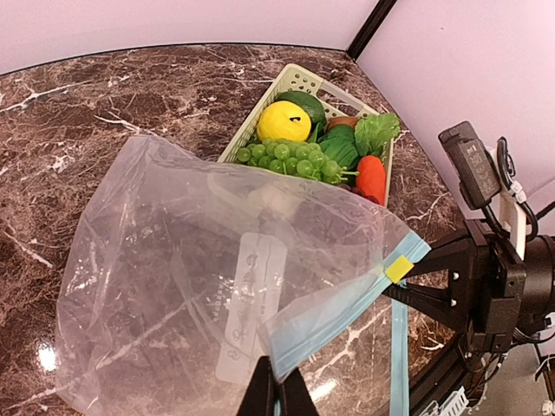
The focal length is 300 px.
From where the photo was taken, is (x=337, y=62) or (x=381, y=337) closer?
(x=381, y=337)

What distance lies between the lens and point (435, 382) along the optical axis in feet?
1.167

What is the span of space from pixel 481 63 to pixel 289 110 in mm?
496

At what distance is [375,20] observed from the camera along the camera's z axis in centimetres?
67.7

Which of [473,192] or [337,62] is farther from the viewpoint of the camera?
[337,62]

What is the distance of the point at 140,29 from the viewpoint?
467 millimetres

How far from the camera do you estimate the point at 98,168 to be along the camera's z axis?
0.343 m

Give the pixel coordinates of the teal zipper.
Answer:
(342, 321)

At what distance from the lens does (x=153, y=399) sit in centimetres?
24.6

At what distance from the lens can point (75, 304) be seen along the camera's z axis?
9.45 inches

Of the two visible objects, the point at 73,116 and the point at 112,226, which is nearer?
the point at 112,226

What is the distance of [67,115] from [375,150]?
470 millimetres

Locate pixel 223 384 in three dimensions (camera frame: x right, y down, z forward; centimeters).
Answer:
(-4.6, 17.2, 25.5)

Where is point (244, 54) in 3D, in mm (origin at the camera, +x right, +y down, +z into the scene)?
(-52, -324, 564)

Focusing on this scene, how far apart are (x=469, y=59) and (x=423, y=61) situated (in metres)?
0.129

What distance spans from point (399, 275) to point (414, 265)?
13mm

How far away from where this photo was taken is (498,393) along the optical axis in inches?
14.91

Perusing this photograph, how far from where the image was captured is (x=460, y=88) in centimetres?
56.3

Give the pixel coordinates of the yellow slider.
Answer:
(398,268)
